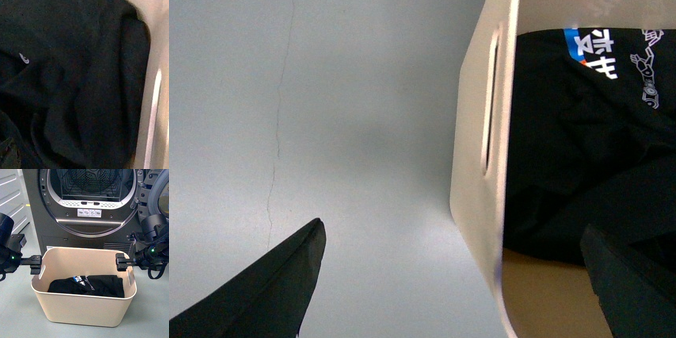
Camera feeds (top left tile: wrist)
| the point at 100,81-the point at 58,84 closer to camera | The point at 100,81 |
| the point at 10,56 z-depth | 13 in |
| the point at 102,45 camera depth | 10 in |
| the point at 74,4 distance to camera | 11 in |
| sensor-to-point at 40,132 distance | 12 in |
